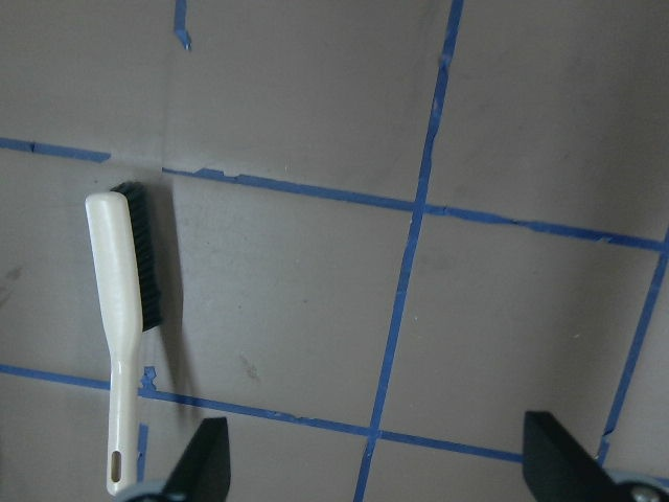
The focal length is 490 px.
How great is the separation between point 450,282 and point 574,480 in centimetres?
38.4

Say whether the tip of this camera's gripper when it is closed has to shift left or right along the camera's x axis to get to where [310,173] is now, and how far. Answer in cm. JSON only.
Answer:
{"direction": "left", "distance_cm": 3.7}

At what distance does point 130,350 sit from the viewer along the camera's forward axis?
0.469 meters

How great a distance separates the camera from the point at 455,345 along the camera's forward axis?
1.649ft

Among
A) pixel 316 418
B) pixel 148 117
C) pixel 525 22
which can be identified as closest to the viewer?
pixel 525 22

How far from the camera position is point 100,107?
48.5 centimetres

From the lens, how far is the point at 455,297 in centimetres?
49.4

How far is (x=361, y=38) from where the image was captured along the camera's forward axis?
45.7 cm

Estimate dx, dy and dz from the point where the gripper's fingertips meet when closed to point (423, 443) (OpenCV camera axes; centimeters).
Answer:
(8.2, 15.0, 36.3)

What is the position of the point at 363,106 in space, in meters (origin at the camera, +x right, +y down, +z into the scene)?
(0.026, -0.139, 0.468)

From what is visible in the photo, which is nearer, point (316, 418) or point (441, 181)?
point (441, 181)

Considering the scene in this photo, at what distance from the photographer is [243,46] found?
466 mm

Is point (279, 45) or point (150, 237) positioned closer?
point (279, 45)

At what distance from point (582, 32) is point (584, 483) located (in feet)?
1.484

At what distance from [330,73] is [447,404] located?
357 mm

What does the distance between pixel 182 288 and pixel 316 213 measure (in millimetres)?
162

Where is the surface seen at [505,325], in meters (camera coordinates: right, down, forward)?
(0.172, 0.076, 0.496)

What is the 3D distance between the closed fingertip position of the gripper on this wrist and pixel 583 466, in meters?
0.066

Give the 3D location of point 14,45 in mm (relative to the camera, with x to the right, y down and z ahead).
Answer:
(-321, -205, 480)

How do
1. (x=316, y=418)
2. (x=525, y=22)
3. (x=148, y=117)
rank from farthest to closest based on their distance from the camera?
1. (x=316, y=418)
2. (x=148, y=117)
3. (x=525, y=22)

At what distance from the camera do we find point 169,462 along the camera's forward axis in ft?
1.796

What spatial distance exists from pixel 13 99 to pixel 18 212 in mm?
115

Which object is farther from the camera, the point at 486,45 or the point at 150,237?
the point at 150,237

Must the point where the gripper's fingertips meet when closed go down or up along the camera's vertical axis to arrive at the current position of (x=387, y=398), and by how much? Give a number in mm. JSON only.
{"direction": "down", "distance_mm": 100}

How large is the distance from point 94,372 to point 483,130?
48.2cm

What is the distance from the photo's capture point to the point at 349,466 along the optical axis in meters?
0.533

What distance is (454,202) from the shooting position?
0.478m
